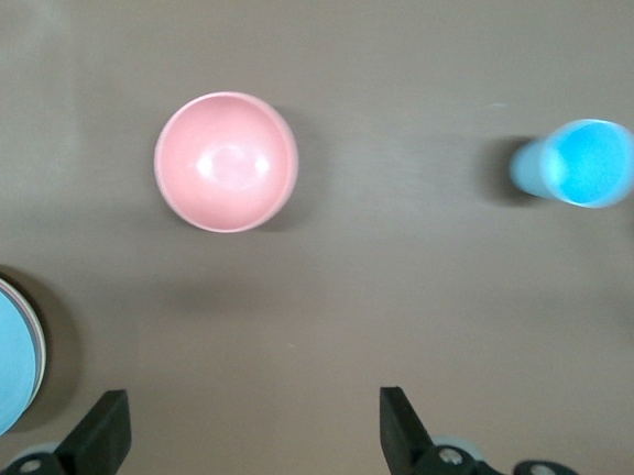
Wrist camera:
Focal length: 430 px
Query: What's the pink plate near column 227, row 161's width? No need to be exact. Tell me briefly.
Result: The real-world width of the pink plate near column 227, row 161 is close to 14 centimeters.
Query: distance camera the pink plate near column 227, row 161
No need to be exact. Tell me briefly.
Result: Measured from the camera, the pink plate near column 227, row 161 is 45 centimeters away.
